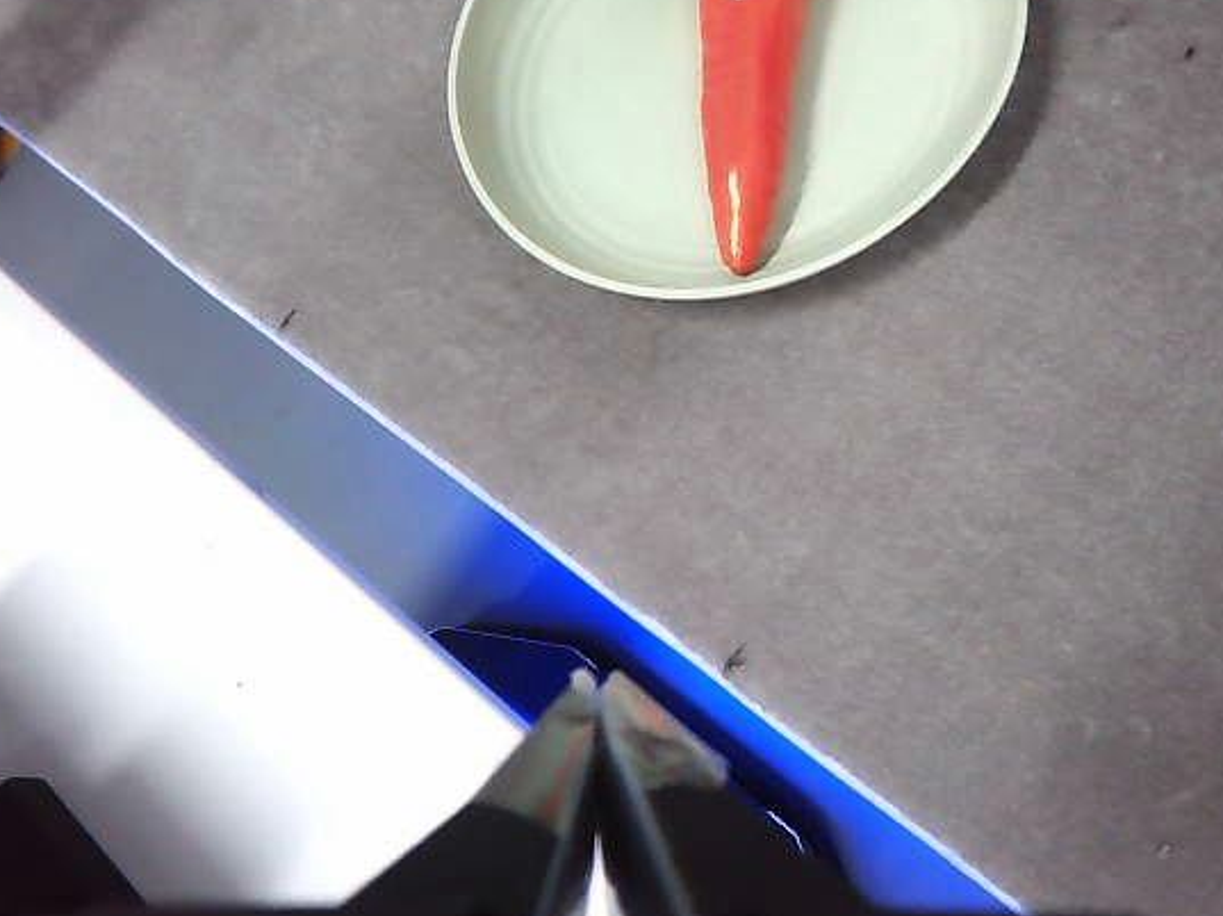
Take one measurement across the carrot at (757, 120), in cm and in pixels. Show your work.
Physical size ≈ 2.9 cm
Edge pixels: (702, 120), (789, 120)
Size in pixels = 789 − 702 = 87 px
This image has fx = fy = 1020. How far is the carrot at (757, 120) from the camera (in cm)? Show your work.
Depth = focal length × physical size / size in pixels = 1020 × 2.9 / 87 = 34.0 cm
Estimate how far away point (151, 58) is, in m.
0.454
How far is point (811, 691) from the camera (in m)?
0.316
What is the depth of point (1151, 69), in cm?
33.8
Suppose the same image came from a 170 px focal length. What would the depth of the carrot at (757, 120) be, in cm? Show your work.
Depth = focal length × physical size / size in pixels = 170 × 2.9 / 87 = 5.7 cm
